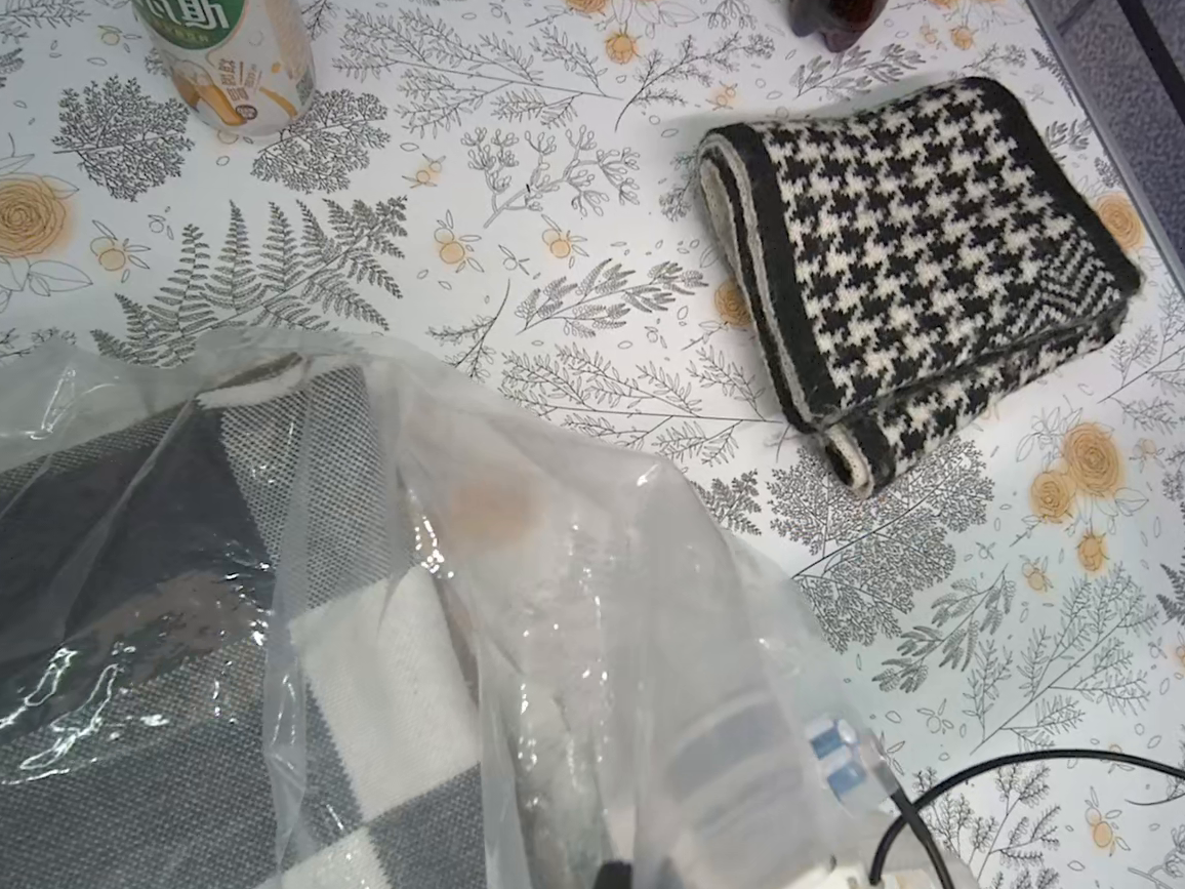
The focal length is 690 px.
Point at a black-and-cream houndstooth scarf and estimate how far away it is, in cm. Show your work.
Location: (934, 272)
Edge pixels: (816, 119), (997, 397)
Size in pixels = sqrt((997 - 816)^2 + (397 - 119)^2) = 332 px
Physical size ≈ 17.5 cm
Depth = focal length * physical size / size in pixels = 690 * 17.5 / 332 = 36.4 cm
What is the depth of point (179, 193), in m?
0.335
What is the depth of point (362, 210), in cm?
35.5
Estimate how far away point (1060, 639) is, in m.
0.396
